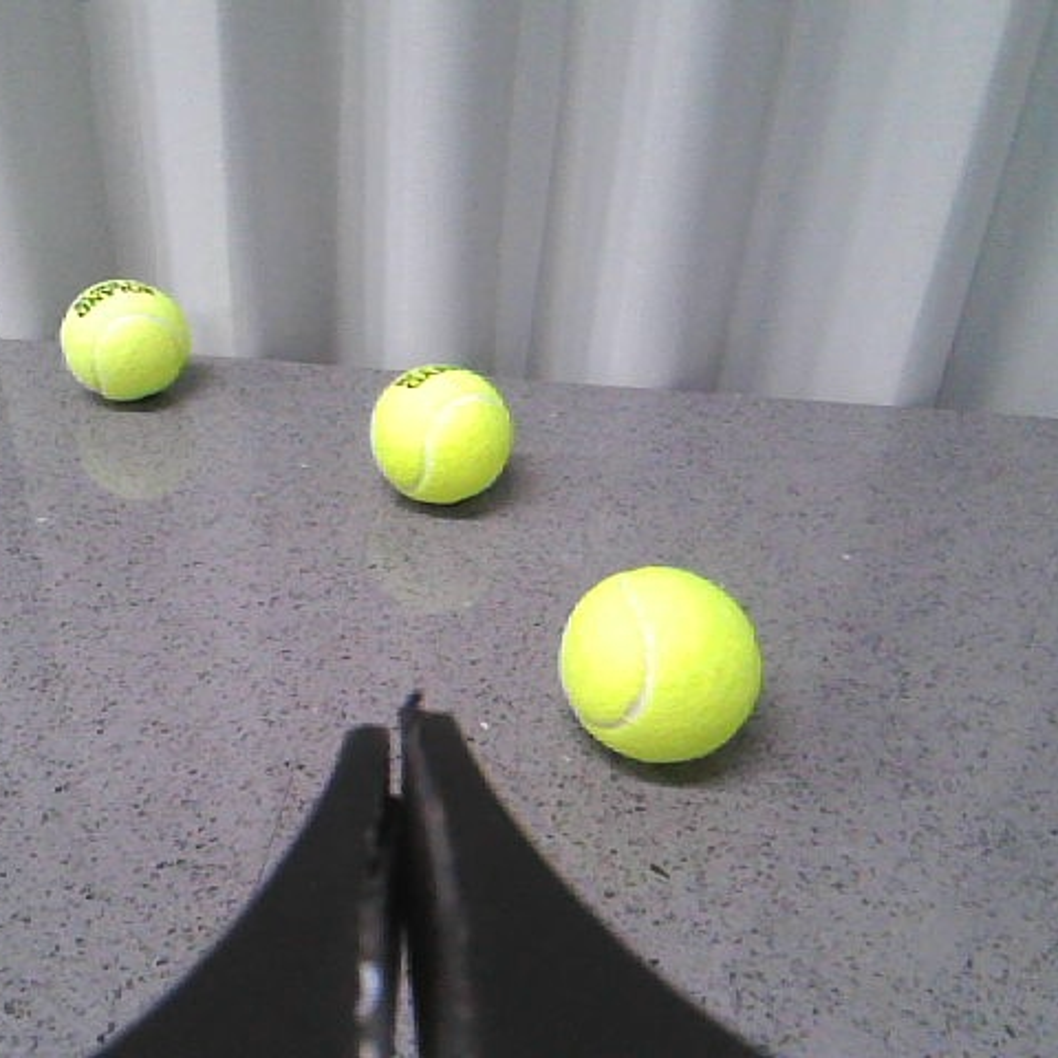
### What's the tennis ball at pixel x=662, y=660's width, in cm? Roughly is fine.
7 cm

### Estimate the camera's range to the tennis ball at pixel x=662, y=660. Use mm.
352 mm

